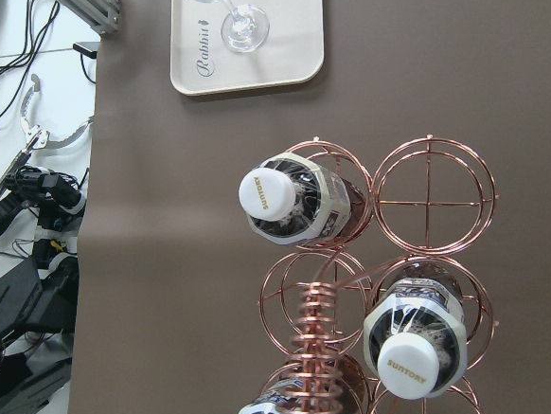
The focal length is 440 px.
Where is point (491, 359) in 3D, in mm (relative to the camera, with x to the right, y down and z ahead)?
(241, 170, 491)

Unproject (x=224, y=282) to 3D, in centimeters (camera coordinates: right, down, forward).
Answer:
(-6.7, 10.0, 58.2)

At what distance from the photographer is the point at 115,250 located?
628 mm

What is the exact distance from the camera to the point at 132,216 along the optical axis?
628 mm

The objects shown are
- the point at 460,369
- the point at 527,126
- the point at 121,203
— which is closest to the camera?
the point at 460,369

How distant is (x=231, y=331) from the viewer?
0.57m

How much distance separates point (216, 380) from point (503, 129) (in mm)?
469

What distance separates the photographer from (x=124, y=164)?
640 mm

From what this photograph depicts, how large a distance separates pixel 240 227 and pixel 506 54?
0.39m

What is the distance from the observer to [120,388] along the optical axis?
602mm

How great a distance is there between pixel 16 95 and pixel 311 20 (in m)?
0.60

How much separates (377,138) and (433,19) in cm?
16.6

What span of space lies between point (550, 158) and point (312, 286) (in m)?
0.35

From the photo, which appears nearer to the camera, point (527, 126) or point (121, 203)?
point (527, 126)

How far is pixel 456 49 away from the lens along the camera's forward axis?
540mm

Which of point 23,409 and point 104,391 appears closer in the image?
point 104,391

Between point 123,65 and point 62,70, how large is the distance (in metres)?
0.23

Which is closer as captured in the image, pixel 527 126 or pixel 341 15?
pixel 527 126

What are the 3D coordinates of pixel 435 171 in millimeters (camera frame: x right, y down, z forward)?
(192, -43, 530)

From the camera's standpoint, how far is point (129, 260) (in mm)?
621

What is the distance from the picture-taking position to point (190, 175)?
61.2 cm

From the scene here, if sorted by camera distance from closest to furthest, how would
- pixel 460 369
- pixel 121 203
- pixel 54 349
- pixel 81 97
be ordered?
pixel 460 369
pixel 121 203
pixel 54 349
pixel 81 97

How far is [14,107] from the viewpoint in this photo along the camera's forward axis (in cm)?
83.8
